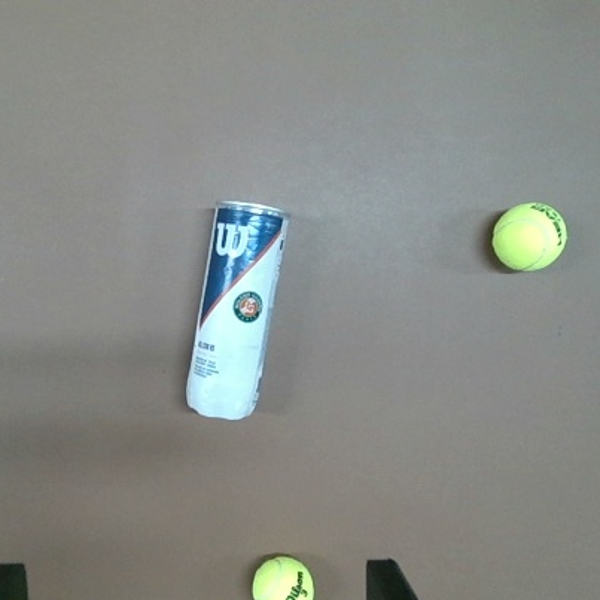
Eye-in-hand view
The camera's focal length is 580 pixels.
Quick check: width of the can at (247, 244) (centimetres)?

7.2 centimetres

